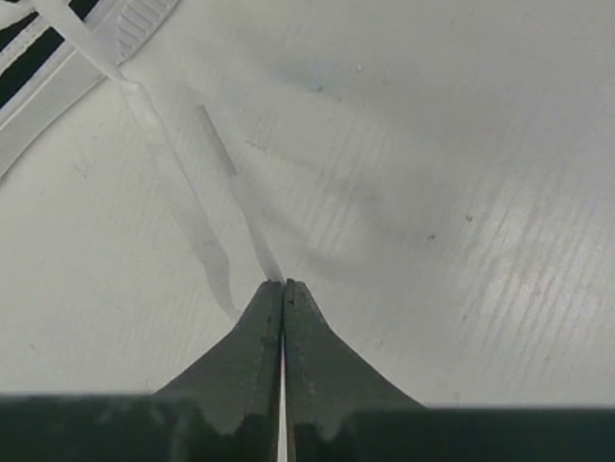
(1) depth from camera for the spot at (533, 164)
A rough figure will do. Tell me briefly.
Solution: Somewhere near 0.24 m.
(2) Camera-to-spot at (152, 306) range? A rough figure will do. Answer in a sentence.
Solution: Its depth is about 0.27 m.
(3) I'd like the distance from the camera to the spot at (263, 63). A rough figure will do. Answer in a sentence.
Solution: It's roughly 0.25 m from the lens.
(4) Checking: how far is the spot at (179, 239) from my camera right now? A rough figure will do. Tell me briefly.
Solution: 0.27 m from the camera.
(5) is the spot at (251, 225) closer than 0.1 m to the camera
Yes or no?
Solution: No
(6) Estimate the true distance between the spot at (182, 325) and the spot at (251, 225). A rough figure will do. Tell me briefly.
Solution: Around 0.06 m, point to point.
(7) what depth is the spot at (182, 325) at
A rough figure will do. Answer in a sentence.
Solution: The spot at (182, 325) sits about 0.27 m away.
